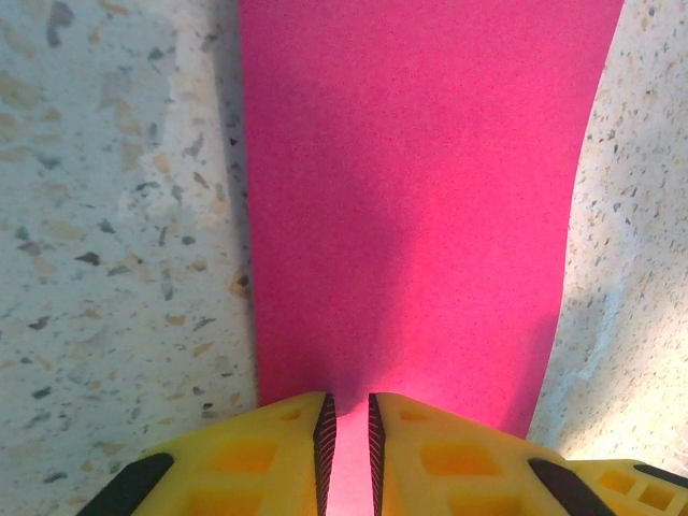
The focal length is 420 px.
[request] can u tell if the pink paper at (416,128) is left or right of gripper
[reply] right
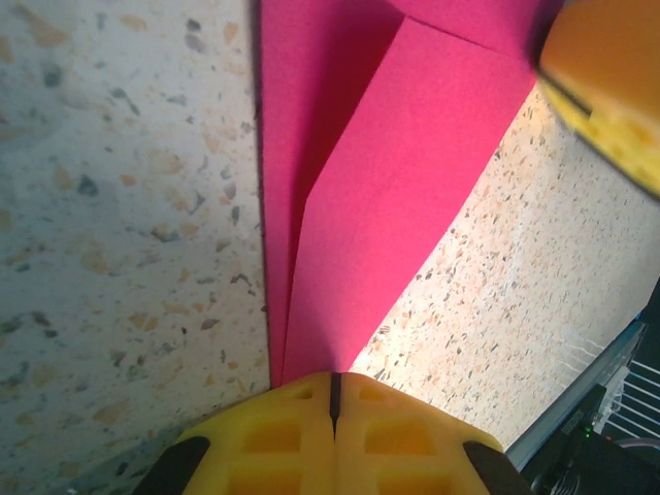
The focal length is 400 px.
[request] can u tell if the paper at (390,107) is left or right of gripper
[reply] right
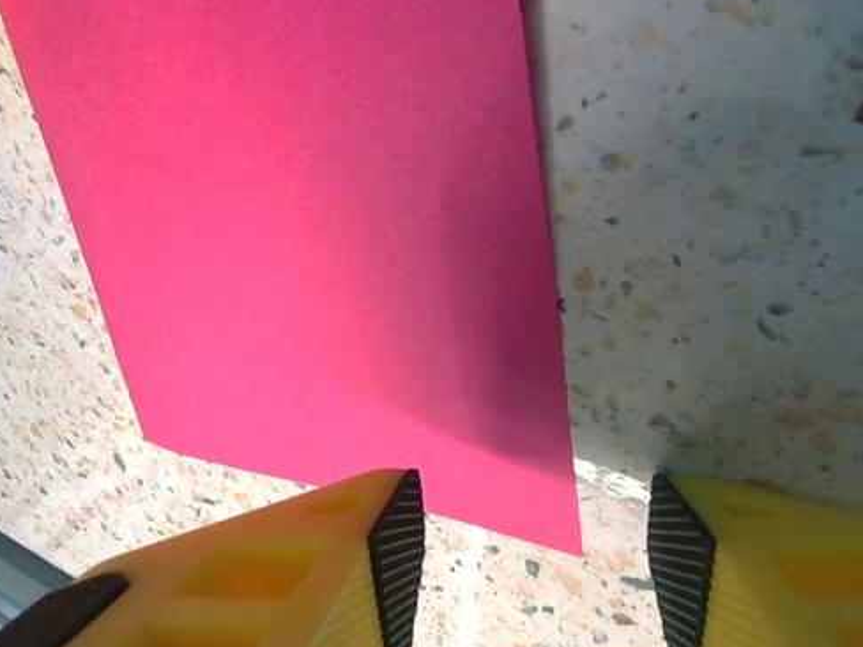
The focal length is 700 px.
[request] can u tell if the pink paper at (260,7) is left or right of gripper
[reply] left
